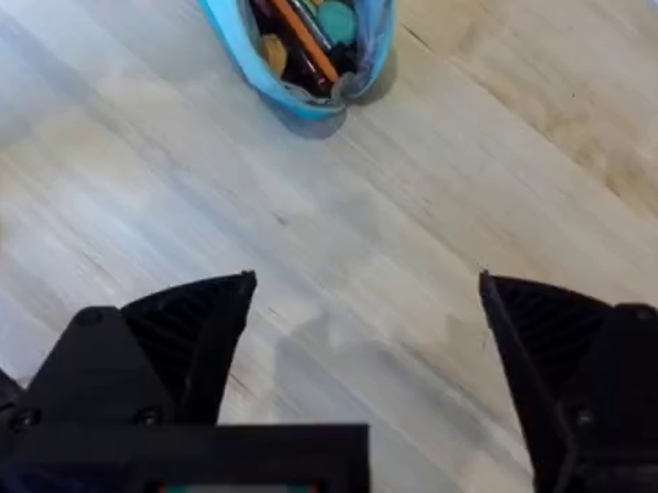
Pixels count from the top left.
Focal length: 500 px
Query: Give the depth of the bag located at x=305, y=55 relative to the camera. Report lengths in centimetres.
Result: 42.2 centimetres
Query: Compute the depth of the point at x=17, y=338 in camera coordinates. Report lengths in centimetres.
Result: 43.4 centimetres
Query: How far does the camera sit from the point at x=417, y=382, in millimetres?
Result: 421 millimetres
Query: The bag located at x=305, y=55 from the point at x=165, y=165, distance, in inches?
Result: 6.1 inches
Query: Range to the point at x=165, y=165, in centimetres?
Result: 44.9 centimetres
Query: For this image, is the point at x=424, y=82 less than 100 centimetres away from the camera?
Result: yep
